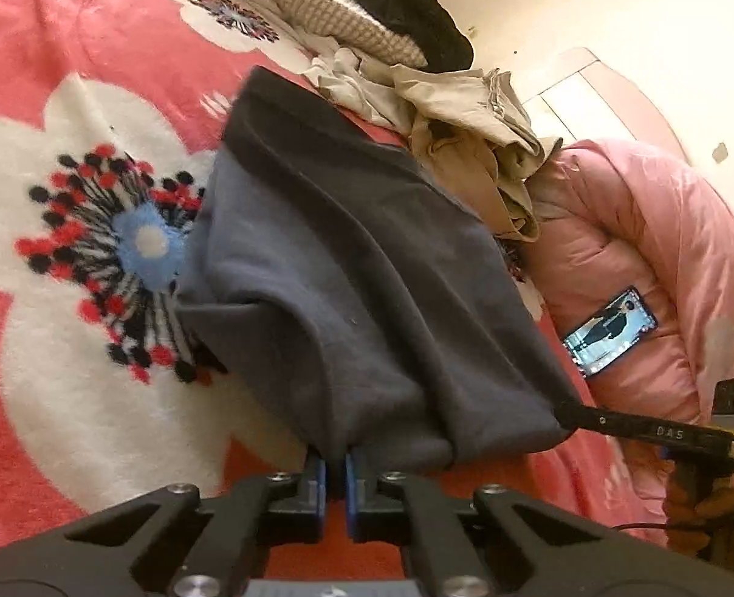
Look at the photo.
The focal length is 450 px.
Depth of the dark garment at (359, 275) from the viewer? 21.1 cm
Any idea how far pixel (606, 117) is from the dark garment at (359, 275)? 165.8 cm
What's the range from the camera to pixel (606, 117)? 142.7 cm
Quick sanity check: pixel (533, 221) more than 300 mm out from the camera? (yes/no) Yes
